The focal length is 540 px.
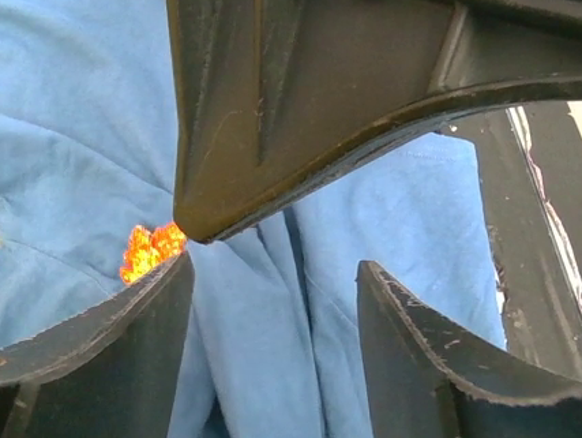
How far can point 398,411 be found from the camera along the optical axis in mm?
97

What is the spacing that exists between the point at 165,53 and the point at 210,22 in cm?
27.2

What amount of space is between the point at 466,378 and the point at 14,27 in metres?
0.380

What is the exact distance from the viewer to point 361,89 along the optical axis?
0.097 metres

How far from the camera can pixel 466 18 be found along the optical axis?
80 millimetres

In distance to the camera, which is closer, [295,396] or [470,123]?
[295,396]

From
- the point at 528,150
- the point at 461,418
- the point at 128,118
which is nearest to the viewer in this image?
the point at 461,418

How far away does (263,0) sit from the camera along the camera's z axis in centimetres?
9.6

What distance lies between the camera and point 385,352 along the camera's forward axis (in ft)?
0.368

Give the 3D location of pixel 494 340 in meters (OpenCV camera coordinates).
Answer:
(0.127, 0.076, 0.332)

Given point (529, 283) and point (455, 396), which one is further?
point (529, 283)

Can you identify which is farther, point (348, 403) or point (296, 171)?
point (348, 403)

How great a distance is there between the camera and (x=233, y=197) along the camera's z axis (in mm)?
123

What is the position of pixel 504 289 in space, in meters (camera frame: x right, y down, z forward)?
(0.142, 0.047, 0.353)

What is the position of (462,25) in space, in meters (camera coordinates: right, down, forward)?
(0.026, -0.029, 0.080)

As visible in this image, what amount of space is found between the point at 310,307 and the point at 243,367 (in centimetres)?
7.5

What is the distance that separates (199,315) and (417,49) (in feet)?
0.619

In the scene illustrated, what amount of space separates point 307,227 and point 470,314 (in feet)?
0.392

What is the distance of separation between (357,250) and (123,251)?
0.140 meters

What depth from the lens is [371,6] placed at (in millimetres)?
91

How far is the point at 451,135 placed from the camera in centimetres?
38.8

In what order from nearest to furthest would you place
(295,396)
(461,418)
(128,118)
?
(461,418)
(295,396)
(128,118)

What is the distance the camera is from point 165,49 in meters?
0.368
